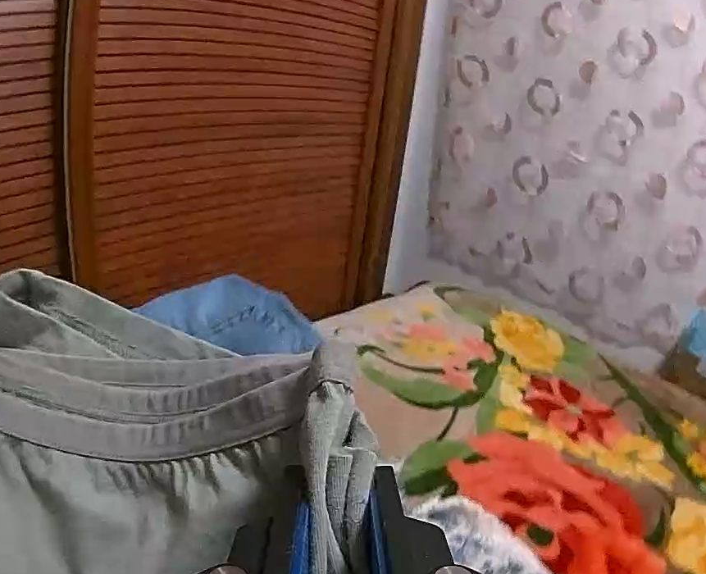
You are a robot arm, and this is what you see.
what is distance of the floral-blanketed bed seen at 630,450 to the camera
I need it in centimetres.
about 81.3 centimetres

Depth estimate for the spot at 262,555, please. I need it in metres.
about 0.084 metres

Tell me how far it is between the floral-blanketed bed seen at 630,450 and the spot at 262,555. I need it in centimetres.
about 93.3 centimetres

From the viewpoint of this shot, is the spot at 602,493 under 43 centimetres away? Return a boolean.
false

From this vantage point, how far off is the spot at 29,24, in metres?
about 0.607 metres

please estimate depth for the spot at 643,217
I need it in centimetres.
about 157.6 centimetres

